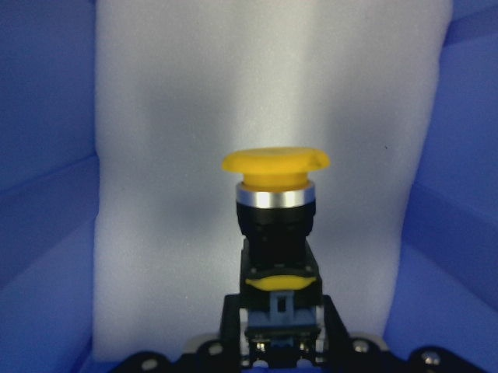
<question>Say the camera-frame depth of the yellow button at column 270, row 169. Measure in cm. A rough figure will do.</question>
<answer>12 centimeters.</answer>
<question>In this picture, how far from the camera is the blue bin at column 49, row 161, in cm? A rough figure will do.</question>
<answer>It's 14 centimeters away.</answer>
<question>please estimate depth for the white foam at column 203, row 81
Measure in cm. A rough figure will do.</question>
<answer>The camera is 18 centimeters from the white foam at column 203, row 81.</answer>
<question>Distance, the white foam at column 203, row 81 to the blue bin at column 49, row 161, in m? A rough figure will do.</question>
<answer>It's about 0.08 meters.</answer>
